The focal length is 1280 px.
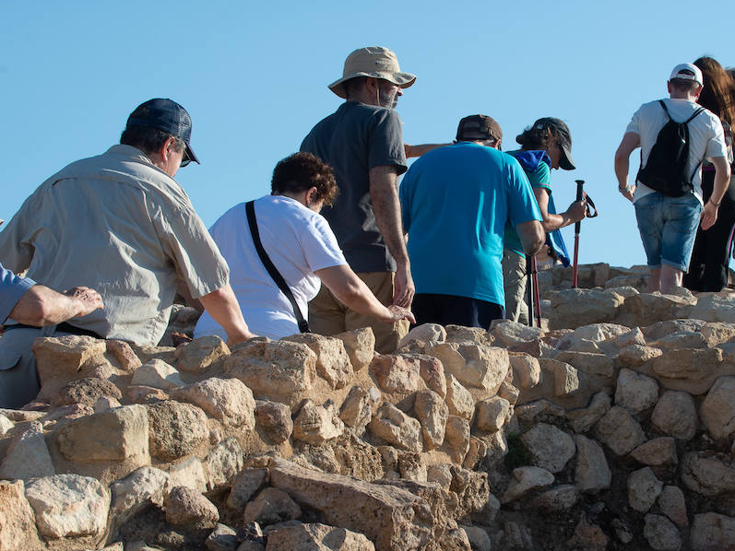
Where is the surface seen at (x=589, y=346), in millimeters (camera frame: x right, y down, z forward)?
(968, 311, 5524)

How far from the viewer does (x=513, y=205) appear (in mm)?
5920

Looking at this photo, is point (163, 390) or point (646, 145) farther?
point (646, 145)

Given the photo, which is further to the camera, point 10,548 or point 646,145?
point 646,145

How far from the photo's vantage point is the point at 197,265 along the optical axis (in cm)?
422

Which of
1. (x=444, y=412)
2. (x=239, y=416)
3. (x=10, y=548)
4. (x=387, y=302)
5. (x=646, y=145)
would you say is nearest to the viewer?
(x=10, y=548)

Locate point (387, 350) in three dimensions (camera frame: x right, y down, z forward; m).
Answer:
(0.08, 0.30, 5.16)

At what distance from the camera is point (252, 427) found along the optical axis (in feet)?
12.7

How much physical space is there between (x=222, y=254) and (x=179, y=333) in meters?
1.87

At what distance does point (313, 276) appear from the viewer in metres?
4.85

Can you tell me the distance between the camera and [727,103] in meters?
7.14

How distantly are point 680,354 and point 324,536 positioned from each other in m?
2.38

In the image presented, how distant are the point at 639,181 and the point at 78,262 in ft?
11.5

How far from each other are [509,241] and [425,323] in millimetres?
1066

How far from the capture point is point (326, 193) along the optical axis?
496cm

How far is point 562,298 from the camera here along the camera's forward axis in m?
7.29

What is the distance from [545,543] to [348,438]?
105 centimetres

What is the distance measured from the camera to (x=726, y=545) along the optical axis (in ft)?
16.1

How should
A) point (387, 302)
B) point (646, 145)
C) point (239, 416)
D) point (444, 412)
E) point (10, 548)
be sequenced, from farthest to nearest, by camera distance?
point (646, 145)
point (387, 302)
point (444, 412)
point (239, 416)
point (10, 548)

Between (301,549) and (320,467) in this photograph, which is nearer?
(301,549)

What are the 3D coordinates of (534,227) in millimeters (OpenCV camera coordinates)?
(777, -226, 5933)

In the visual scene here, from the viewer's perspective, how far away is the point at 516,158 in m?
6.67

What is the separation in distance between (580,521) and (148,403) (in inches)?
77.7
